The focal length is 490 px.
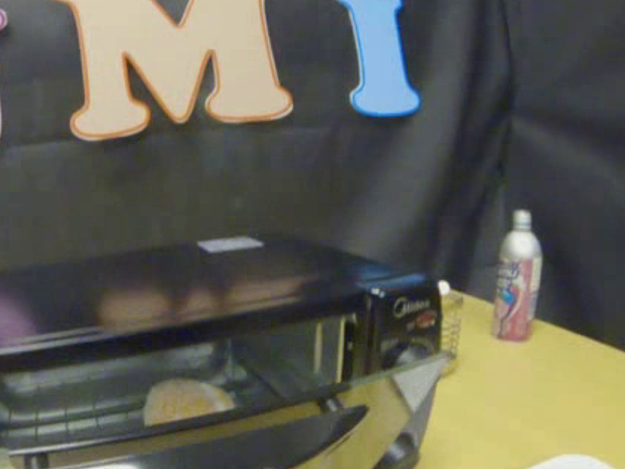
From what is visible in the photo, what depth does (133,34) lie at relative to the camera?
2.130 ft

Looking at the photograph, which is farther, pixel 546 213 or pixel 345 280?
pixel 546 213

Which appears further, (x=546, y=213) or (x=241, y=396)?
(x=546, y=213)

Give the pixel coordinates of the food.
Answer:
[188,401]

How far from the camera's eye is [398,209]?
3.073 ft

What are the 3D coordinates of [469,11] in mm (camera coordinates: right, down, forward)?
(408, -572, 963)

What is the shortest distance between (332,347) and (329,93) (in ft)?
2.10

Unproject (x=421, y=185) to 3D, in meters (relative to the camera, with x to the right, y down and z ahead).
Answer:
(0.222, -0.113, 0.952)

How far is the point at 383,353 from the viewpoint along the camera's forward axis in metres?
0.28

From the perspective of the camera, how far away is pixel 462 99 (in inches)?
38.30

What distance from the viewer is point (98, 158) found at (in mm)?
651

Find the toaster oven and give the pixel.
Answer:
[143,364]

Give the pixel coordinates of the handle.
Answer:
(203, 466)

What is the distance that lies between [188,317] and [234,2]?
702 millimetres

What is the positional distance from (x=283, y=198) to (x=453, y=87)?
485 mm

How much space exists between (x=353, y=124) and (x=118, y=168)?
0.43 meters

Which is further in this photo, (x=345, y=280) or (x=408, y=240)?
(x=408, y=240)

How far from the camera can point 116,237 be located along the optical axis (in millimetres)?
678

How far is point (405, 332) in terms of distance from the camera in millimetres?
285

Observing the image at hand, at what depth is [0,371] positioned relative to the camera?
16.9 cm
